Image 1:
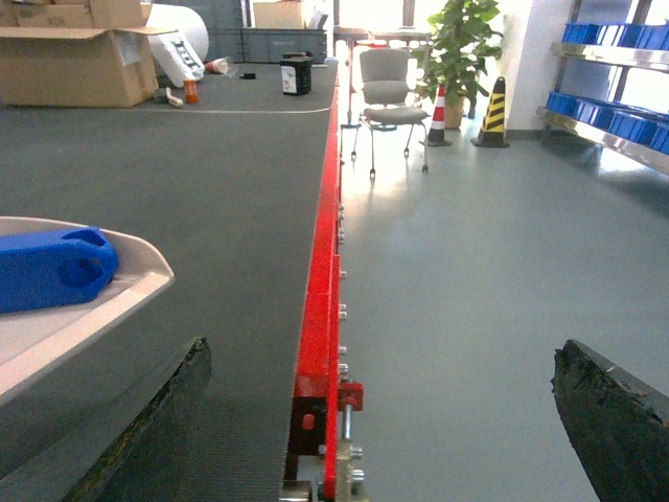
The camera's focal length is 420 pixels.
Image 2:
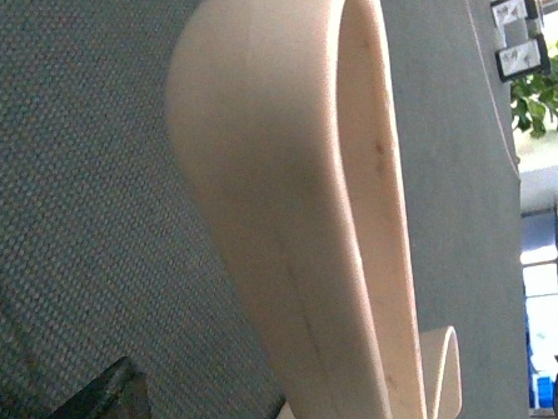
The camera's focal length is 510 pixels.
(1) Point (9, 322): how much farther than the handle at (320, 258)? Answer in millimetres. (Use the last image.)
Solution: 46
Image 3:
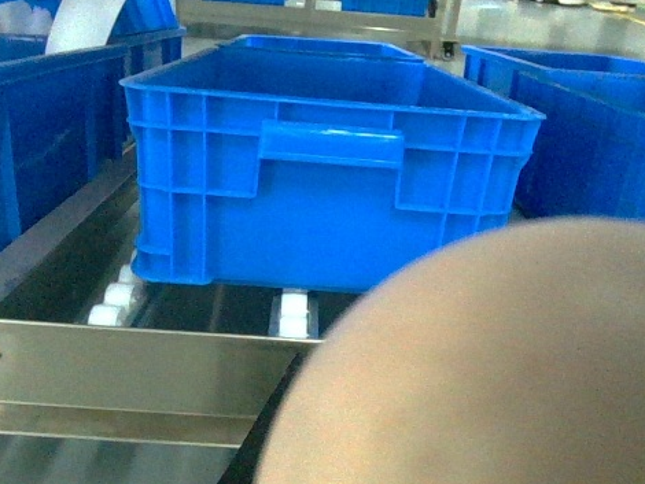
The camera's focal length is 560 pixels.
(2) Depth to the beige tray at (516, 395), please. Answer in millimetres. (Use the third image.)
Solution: 61
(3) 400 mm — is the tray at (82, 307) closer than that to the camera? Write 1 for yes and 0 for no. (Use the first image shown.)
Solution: 1
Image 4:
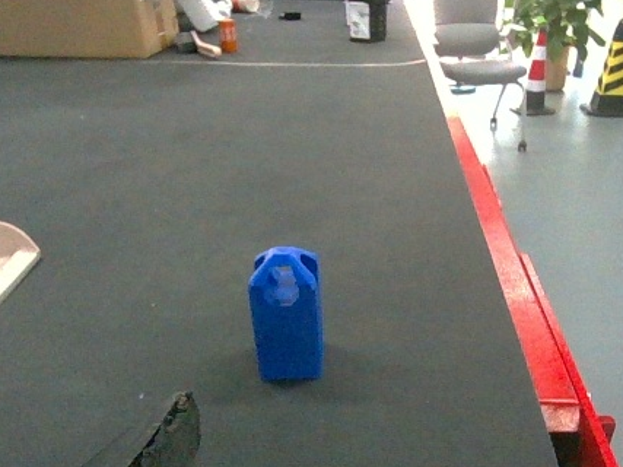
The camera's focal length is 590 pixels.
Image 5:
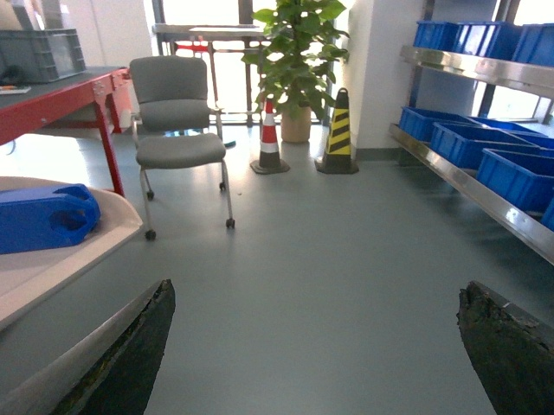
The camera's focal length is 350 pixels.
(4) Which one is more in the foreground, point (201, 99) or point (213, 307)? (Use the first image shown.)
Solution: point (213, 307)
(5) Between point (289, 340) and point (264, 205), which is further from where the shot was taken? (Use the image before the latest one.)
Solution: point (264, 205)
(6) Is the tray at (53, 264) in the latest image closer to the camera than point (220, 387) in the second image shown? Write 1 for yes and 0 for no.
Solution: 0
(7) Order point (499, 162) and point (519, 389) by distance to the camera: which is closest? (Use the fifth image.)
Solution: point (519, 389)
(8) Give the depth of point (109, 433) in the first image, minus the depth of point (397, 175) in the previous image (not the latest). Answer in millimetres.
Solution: -729
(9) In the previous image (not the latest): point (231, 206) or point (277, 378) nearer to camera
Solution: point (277, 378)
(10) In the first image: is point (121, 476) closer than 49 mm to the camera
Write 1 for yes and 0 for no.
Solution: 0
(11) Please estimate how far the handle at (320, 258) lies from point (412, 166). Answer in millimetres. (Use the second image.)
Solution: 379
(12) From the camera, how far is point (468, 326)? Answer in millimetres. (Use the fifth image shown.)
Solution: 92
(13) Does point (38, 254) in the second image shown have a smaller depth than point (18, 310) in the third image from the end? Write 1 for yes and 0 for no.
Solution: 1
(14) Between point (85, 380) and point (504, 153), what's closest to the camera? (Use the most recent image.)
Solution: point (85, 380)
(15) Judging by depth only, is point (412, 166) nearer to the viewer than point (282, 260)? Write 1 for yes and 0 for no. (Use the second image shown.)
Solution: 0
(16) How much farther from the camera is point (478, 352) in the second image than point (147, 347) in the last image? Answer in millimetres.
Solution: 433
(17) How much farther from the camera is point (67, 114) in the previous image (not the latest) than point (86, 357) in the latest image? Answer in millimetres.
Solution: 1050
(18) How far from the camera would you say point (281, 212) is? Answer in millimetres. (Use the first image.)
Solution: 714
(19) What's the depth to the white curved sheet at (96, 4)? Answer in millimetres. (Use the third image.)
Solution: 688
